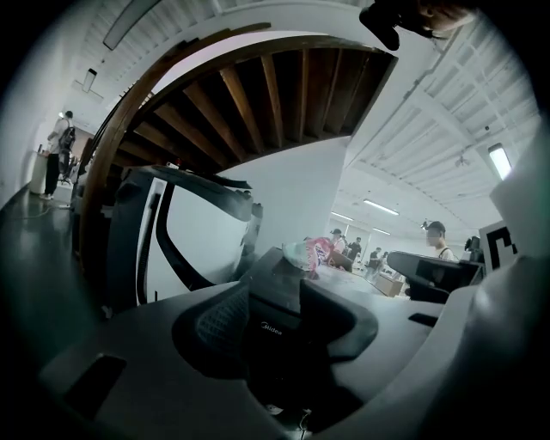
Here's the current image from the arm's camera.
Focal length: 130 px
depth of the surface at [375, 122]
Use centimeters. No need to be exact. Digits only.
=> 112
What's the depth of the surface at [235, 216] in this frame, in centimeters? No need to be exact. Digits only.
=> 54
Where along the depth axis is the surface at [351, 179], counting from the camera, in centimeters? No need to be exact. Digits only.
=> 297
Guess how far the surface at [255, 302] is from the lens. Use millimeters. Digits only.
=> 234
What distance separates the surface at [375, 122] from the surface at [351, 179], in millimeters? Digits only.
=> 1994
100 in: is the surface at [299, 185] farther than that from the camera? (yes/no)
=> No.
